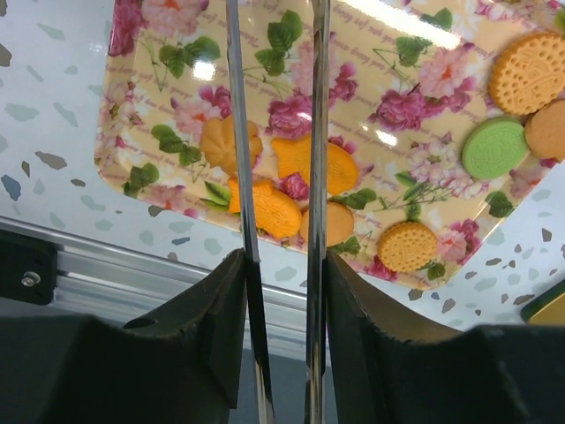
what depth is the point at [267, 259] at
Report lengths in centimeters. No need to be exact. 30cm or so.
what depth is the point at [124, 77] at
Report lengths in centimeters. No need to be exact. 21cm or so.
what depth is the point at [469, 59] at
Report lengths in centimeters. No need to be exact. 21cm or so.
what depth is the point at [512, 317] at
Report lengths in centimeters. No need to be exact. 36cm or so.
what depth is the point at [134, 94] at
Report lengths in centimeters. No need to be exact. 22cm or so.
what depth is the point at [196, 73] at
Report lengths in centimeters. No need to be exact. 21cm or so.
